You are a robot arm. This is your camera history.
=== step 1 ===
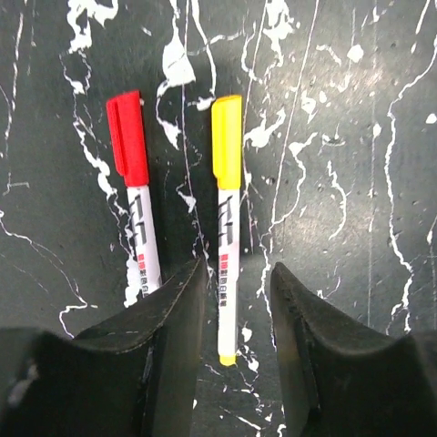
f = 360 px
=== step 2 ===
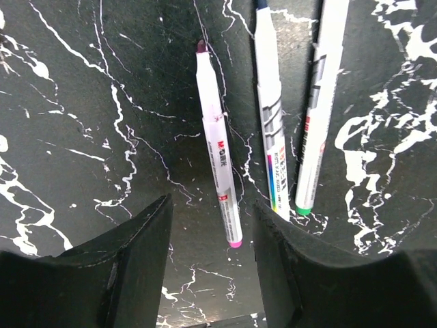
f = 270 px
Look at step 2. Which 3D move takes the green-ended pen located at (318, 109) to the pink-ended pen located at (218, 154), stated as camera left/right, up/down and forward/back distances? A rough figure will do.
0.04 m left, 0.02 m down, 0.01 m forward

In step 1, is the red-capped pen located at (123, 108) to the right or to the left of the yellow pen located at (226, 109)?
left

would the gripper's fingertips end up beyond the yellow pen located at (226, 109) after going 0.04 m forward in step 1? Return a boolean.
false

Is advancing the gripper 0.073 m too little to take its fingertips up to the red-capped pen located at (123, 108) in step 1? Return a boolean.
false

